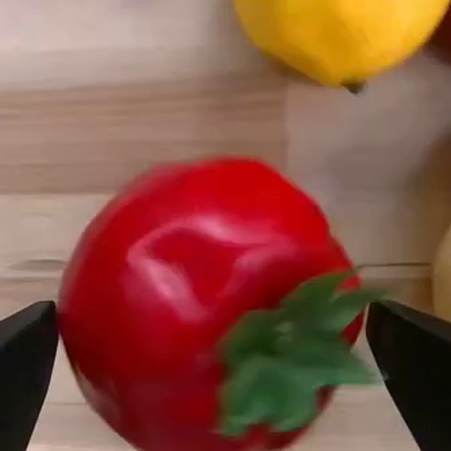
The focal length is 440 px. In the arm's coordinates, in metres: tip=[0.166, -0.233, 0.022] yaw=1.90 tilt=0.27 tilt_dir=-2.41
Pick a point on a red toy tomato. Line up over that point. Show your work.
Red toy tomato: at (208, 372)
Spot straight below the gripper: (221, 319)
Offset right in the picture ≈ -0.002 m
Offset up in the picture ≈ -0.007 m
Picture right, in the arm's axes = (cos(yaw), sin(yaw)) = (cos(1.90), sin(1.90)) = (-0.323, 0.946)
Picture up, in the arm's axes = (-sin(yaw), cos(yaw)) = (-0.946, -0.323)
Move = offset right × picture right + offset up × picture up = -0.002 × (-0.323, 0.946) + (-0.007) × (-0.946, -0.323) = (0.007, 0.000) m
New position = tip + move = (0.166, -0.233) + (0.007, 0.000) = (0.173, -0.233) m
Length of the move = √(0.007² + 0.000²) = 0.007 m
Lined up before the move (within 0.02 m)? 0.007 < 0.02, so yes
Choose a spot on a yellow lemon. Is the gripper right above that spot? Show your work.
Yellow lemon: at (340, 39)
Spot straight below the gripper: (221, 319)
Offset right in the picture ≈ 0.025 m
Offset up in the picture ≈ 0.064 m
Picture right, in the arm's axes = (cos(yaw), sin(yaw)) = (cos(1.90), sin(1.90)) = (-0.323, 0.946)
Picture up, in the arm's axes = (-sin(yaw), cos(yaw)) = (-0.946, -0.323)
Move = offset right × picture right + offset up × picture up = 0.025 × (-0.323, 0.946) + 0.064 × (-0.946, -0.323) = (-0.069, 0.003) m
New position = tip + move = (0.166, -0.233) + (-0.069, 0.003) = (0.097, -0.230) m
Length of the move = √((-0.069)² + 0.003²) = 0.069 m
Lined up (within 0.02 m)? 0.069 ≥ 0.02, so no
